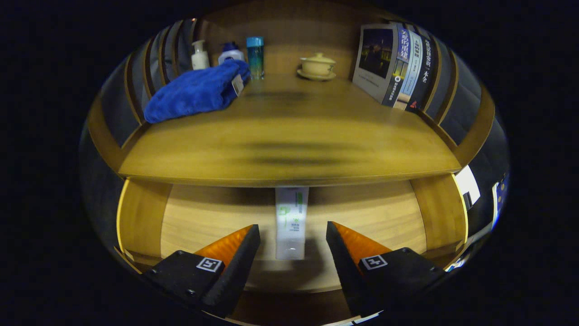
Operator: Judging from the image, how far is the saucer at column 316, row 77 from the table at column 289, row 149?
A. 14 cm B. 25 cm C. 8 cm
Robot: B. 25 cm
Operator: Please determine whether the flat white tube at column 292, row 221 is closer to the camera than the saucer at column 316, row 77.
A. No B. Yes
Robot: B. Yes
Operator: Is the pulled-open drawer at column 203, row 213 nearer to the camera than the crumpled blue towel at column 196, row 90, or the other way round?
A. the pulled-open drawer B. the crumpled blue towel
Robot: B. the crumpled blue towel
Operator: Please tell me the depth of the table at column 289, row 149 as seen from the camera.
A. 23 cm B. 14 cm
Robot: B. 14 cm
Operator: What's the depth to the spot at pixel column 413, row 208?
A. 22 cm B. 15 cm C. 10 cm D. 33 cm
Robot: A. 22 cm
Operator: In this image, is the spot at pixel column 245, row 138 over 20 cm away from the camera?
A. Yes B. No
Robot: B. No
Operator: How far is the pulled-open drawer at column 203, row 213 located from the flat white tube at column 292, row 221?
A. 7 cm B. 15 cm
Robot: B. 15 cm
